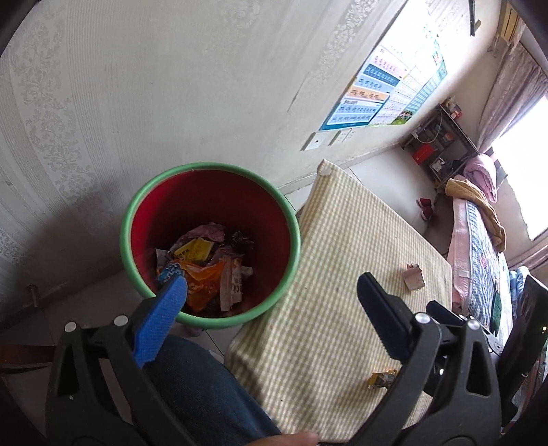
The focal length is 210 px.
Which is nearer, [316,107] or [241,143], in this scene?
[241,143]

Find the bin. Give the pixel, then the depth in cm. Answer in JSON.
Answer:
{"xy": [137, 212], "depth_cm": 24.3}

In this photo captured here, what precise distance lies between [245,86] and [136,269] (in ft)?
1.107

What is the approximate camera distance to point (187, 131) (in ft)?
1.114

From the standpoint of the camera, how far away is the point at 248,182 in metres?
0.337

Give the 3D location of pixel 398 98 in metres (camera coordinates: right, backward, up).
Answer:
(0.618, -0.782, 0.571)

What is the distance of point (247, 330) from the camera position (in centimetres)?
25.5

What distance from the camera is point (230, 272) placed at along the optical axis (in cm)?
37.7

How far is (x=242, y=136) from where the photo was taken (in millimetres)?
455

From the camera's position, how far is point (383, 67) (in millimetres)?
479

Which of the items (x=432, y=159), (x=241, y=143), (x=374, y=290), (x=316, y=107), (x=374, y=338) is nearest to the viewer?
(x=374, y=290)

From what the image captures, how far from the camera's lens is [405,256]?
427 millimetres

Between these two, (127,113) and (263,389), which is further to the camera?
(127,113)

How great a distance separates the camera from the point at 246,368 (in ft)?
0.695

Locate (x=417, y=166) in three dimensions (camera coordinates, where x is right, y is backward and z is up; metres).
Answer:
(1.643, -1.937, 0.547)

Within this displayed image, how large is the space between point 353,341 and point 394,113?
1.170 meters

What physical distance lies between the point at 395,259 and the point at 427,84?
1.159 m

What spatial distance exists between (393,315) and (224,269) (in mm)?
337
